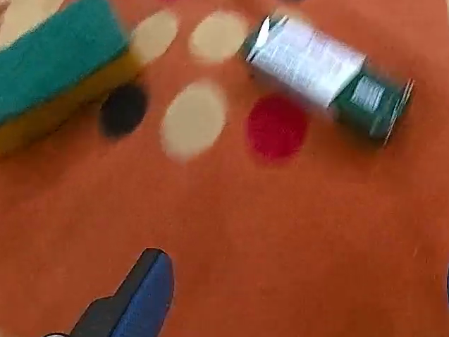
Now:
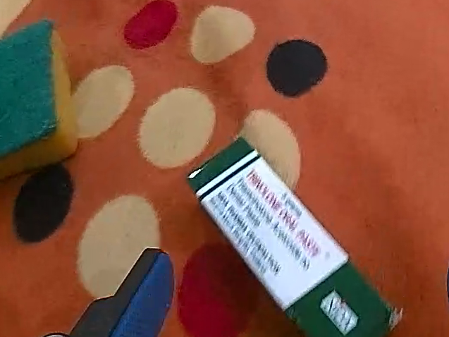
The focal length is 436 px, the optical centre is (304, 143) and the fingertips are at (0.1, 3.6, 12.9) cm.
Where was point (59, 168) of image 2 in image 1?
[131, 85]
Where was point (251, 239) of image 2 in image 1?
[292, 72]
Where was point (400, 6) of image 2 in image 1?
out of view
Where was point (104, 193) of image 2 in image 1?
[173, 89]
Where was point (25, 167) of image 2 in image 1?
[104, 89]
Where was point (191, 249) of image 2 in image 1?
[250, 104]
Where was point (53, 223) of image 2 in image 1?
[135, 121]
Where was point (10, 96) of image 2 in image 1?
[82, 39]
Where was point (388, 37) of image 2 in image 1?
out of view
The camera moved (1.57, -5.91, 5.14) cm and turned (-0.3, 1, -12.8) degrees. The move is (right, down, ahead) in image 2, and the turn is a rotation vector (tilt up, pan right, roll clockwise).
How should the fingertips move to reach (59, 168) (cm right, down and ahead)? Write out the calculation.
In image 1: (131, 85)
Lens distortion: too large to triangulate
Estimated depth ≈ 15.4 cm
Right of the camera ≈ -9.7 cm
Down from the camera ≈ 1.0 cm
From the fingertips = (right, down, depth) − fingertips = (-9.7, 1.0, 15.4) − (0.1, 3.6, 12.9) = (-9.8, -2.6, 2.5) cm
If I closed now, would that point be between the fingertips? no
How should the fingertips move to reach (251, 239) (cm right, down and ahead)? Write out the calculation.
In image 1: (292, 72)
Lens distortion: small
Corrected for the turn = (292, 72) rotated by (0.3, -1, 12.8) degrees = (301, 68)
Shift in y = 68 − 239 = -171 px
Pixels from centre = 68 − 143 = -75 px
Depth = (focal length × move down − pixels from centre × move ahead) ÷ shift = (436 × (-5.91) − (-75) × 5.14) ÷ (-171) = (-2576.76 − (-385.5)) ÷ (-171) = -2191.26 ÷ (-171) = 12.8 cm
Right of the camera = (x − centre x) × depth ÷ focal length = (251 − 304) × 12.8 ÷ 436 = -1.6 cm
Down from the camera = (y − centre y) × depth ÷ focal length = (239 − 143) × 12.8 ÷ 436 = 2.8 cm
From the fingertips = (right, down, depth) − fingertips = (-1.6, 2.8, 12.8) − (0.1, 3.6, 12.9) = (-1.7, -0.8, -0.1) cm
If I closed now, would that point be between the fingertips? yes
